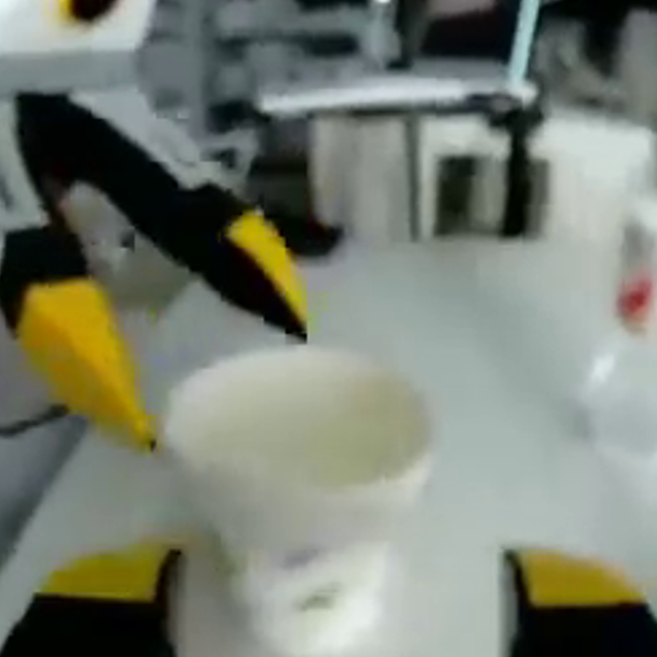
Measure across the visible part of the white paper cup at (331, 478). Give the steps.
Actual size ≈ 5.9 cm
Endpoints: (217, 534), (428, 432)
Size in the image = sqrt((428 - 217)^2 + (534 - 432)^2) = 234 px
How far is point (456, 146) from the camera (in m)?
1.779
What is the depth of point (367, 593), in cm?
15.3
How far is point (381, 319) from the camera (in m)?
0.388
